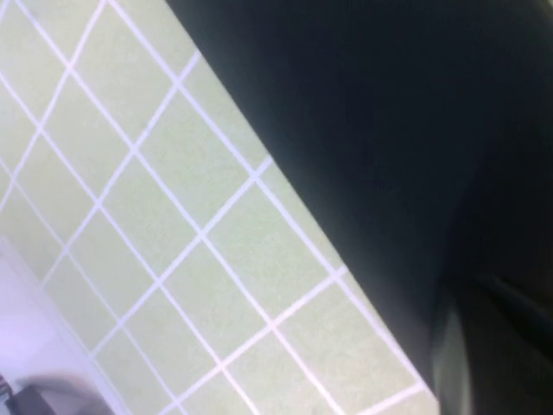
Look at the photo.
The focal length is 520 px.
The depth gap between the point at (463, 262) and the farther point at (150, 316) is 3.9 in.
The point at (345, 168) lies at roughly 6.5 in from the camera.
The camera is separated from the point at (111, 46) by 8.3 in.
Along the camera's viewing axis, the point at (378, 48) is 5.8 in out.
